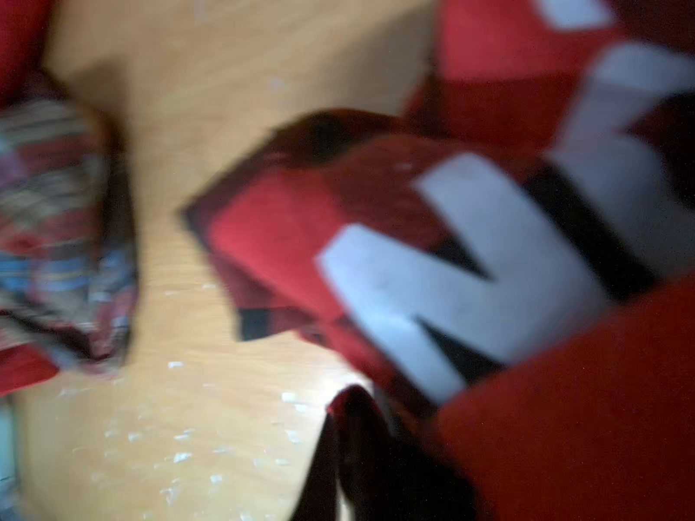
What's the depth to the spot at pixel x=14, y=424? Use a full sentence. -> Looking through the camera, the spot at pixel x=14, y=424 is about 43.0 centimeters away.
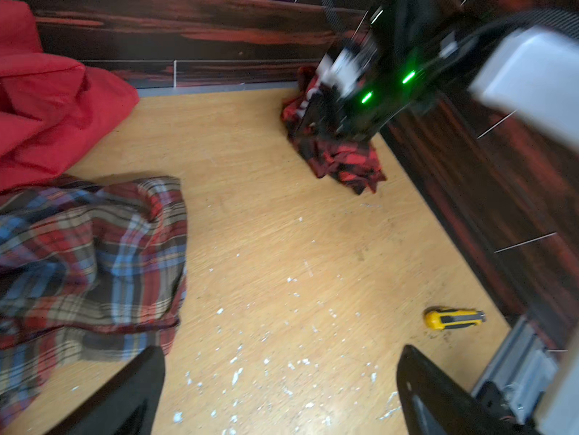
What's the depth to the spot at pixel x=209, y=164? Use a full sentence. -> Looking through the camera, the spot at pixel x=209, y=164 is about 42.4 centimeters away.
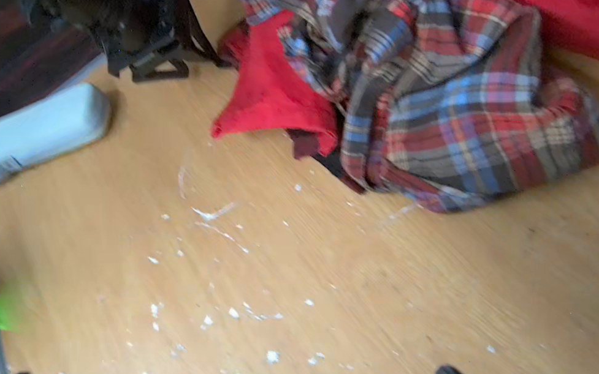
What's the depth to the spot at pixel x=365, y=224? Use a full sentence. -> Looking through the camera, the spot at pixel x=365, y=224 is about 39.1 centimeters away.
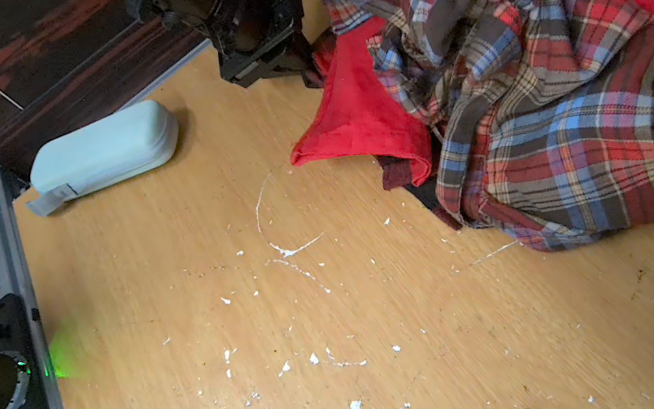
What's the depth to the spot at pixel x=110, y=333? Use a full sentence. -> Looking through the camera, the spot at pixel x=110, y=333 is about 42.7 centimeters away.
